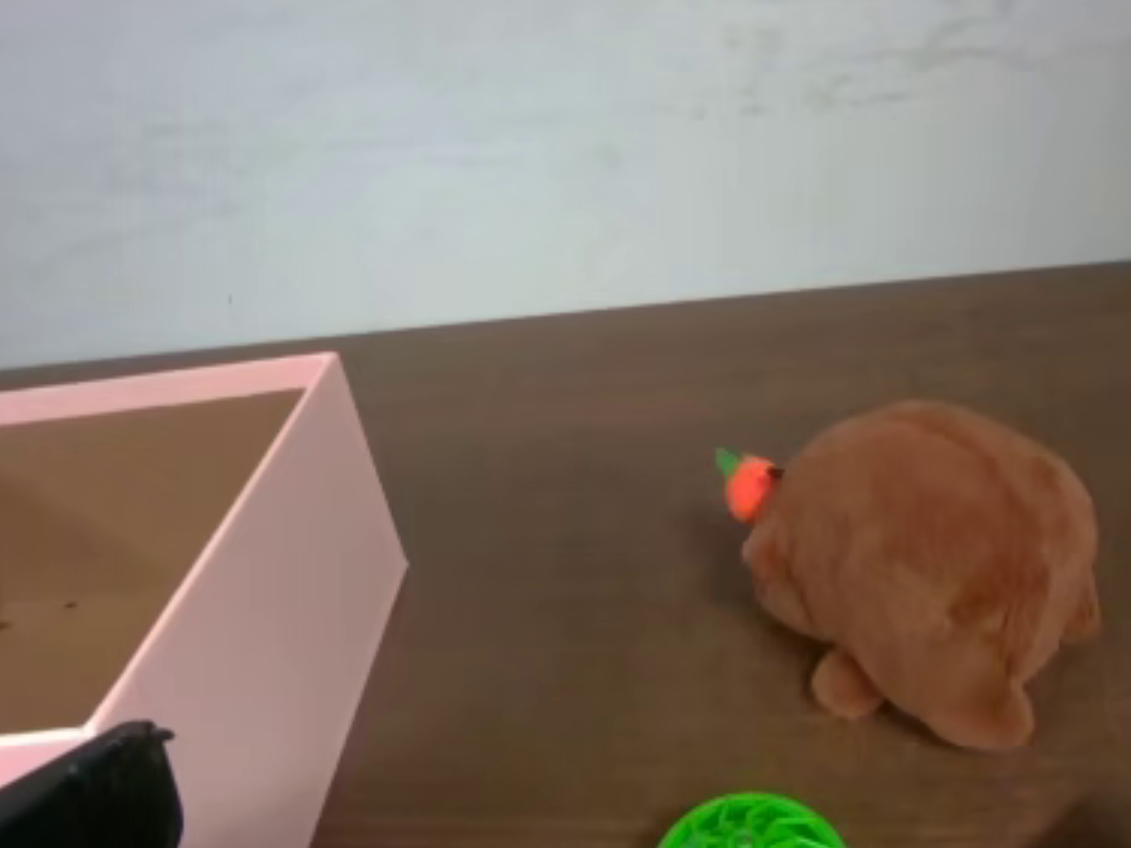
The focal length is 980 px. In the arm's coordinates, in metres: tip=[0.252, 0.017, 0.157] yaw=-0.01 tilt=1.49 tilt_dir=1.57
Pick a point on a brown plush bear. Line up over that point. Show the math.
Brown plush bear: pixel (918, 551)
Where the gripper would land: below the image
Gap right in the image ≈ 0.063 m
Gap up in the image ≈ 0.163 m
Image right, in the arm's axes = (cos(yaw), sin(yaw)) = (cos(-0.01), sin(-0.01)) = (1.000, -0.010)
Image up, in the arm's axes = (-sin(yaw), cos(yaw)) = (0.010, 1.000)
Move = gap right · image right + gap up · image up = 0.063 · (1.000, -0.010) + 0.163 · (0.010, 1.000) = (0.065, 0.162) m
Goal = tip + move = (0.252, 0.017) + (0.065, 0.162) = (0.317, 0.179) m
Distance to move = √(0.065² + 0.162²) = 0.175 m
Lined up before the move (within 0.02 m)? 0.175 ≥ 0.02, so no
